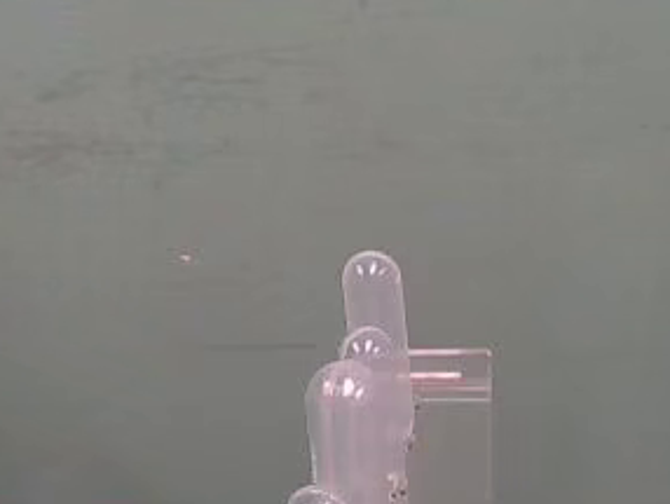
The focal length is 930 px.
the point at [528, 55] distance from lens: 69.8 centimetres.
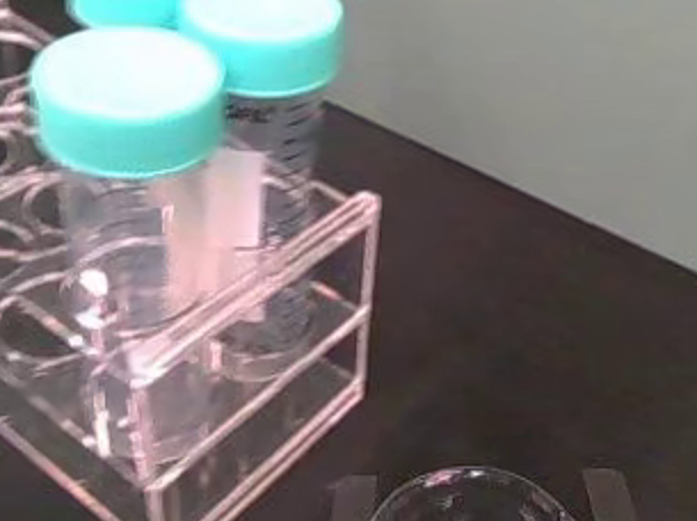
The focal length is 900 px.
the point at [629, 305] distance from lens: 30.4 centimetres.
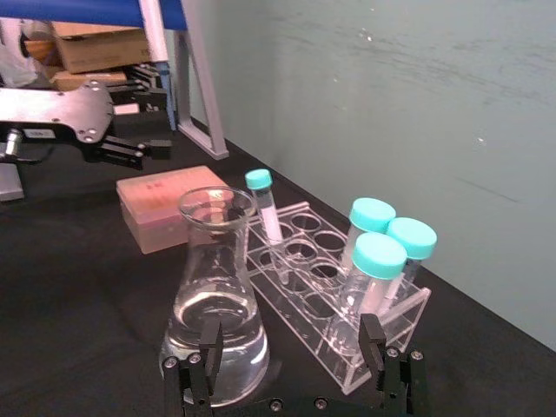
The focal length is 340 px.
the pink box near [169, 204] distance from lens: 37.2 centimetres.
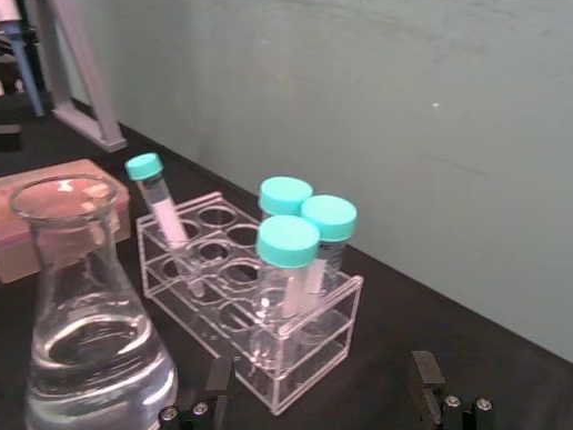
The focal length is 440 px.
the point at [179, 307] distance from lens: 35.5 centimetres.
